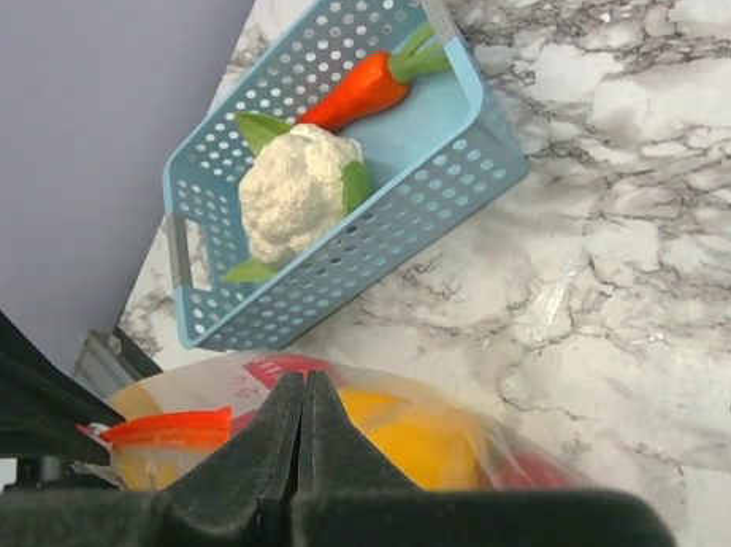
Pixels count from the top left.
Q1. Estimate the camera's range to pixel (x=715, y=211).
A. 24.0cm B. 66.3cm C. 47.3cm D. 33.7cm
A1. D

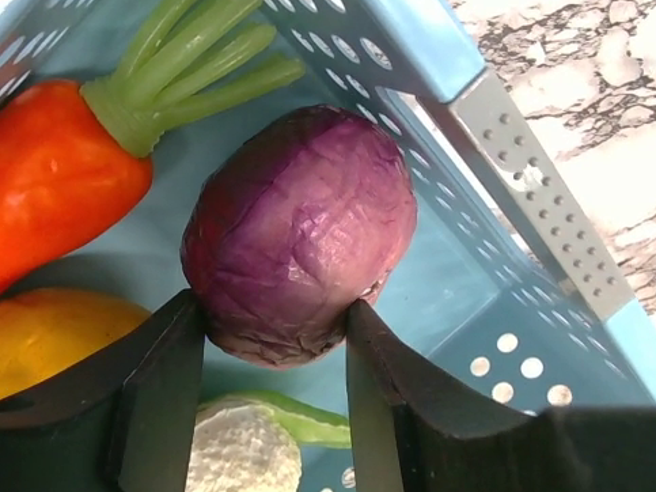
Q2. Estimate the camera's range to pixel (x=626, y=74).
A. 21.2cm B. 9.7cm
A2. A

